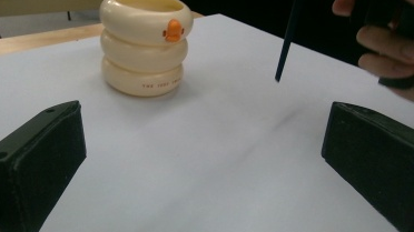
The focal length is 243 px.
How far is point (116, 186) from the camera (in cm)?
19.0
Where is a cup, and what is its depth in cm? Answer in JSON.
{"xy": [143, 42], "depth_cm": 24.5}
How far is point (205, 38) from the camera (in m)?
0.477
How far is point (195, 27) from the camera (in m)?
0.519
